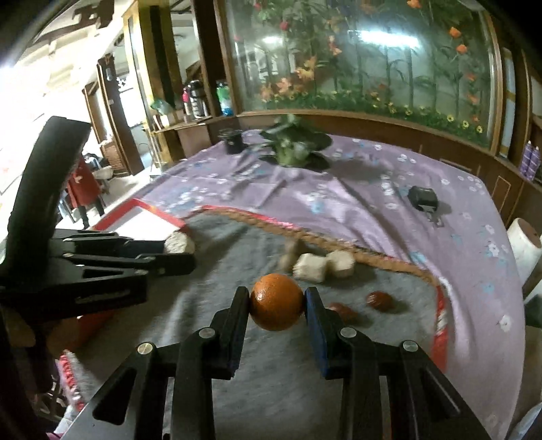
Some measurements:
the mat at (217, 281) vs the spot at pixel (360, 287) closest - The spot at pixel (360, 287)
depth reading for the spot at pixel (426, 181) - 0.355 m
the spot at pixel (436, 284) z-depth - 0.174 m
range the mat at (217, 281) to the spot at pixel (258, 62) - 1.551 m
estimated depth of the spot at pixel (344, 307) - 0.178 m
camera-to-spot at pixel (119, 177) distance - 3.199 m
depth reading for the spot at pixel (136, 344) - 0.175 m
